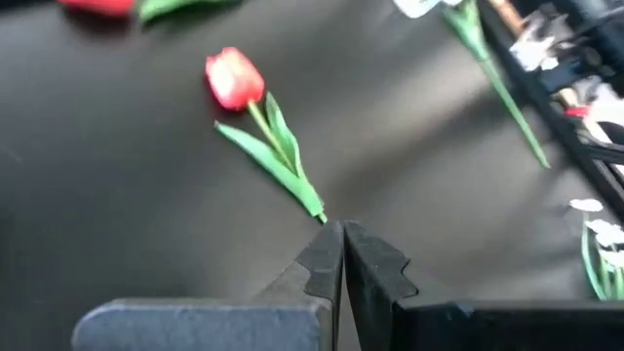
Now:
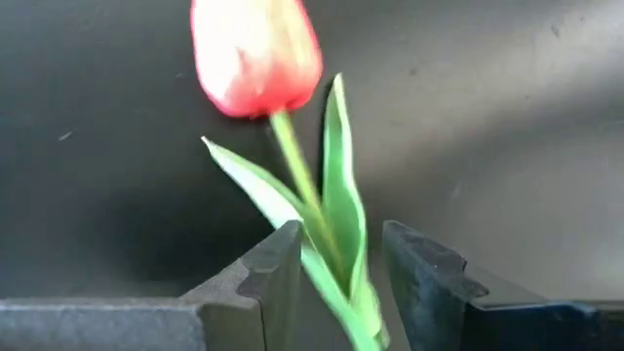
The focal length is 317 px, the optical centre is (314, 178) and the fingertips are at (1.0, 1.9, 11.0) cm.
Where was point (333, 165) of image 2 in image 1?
[276, 126]
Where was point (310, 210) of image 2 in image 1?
[272, 144]
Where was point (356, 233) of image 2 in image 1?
[292, 147]
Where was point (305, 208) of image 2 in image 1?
[270, 145]
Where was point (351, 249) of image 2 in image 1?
[291, 154]
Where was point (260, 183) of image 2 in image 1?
[248, 134]
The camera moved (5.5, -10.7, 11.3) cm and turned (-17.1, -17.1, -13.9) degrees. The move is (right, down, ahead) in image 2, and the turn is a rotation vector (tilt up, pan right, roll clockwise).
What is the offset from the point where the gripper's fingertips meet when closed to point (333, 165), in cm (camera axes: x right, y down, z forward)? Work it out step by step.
In image 1: (276, 126)
Lens distortion: small
Without the rotation = (276, 126) rotated by (17.1, 17.1, 13.9) degrees = (400, 22)
Parallax in y = 22 − 165 = -143 px
Pixels from centre = 22 − 178 = -156 px
Depth = (focal length × move down − pixels from centre × move ahead) / parallax = (317 × (-10.7) − (-156) × 11.3) / (-143) = (-3391.9 − (-1762.8)) / (-143) = -1629.1 / (-143) = 11.4 cm
Right of the camera = (x − centre x) × depth / focal length = (333 − 314) × 11.4 / 317 = 0.7 cm
Down from the camera = (y − centre y) × depth / focal length = (165 − 178) × 11.4 / 317 = -0.5 cm
From the fingertips = (right, down, depth) − fingertips = (0.7, -0.5, 11.4) − (1.0, 1.9, 11.0) = (-0.3, -2.4, 0.4) cm
Is that point where the fingertips would close? no
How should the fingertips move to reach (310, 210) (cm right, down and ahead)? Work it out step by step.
In image 1: (272, 144)
Lens distortion: small
Without the rotation = (272, 144) rotated by (17.1, 17.1, 13.9) degrees = (390, 43)
Parallax in y = 43 − 210 = -167 px
Pixels from centre = 43 − 178 = -135 px
Depth = (focal length × move down − pixels from centre × move ahead) / parallax = (317 × (-10.7) − (-135) × 11.3) / (-167) = (-3391.9 − (-1525.5)) / (-167) = -1866.4 / (-167) = 11.2 cm
Right of the camera = (x − centre x) × depth / focal length = (310 − 314) × 11.2 / 317 = -0.1 cm
Down from the camera = (y − centre y) × depth / focal length = (210 − 178) × 11.2 / 317 = 1.1 cm
From the fingertips = (right, down, depth) − fingertips = (-0.1, 1.1, 11.2) − (1.0, 1.9, 11.0) = (-1.1, -0.8, 0.2) cm
Is that point where the fingertips would close? yes
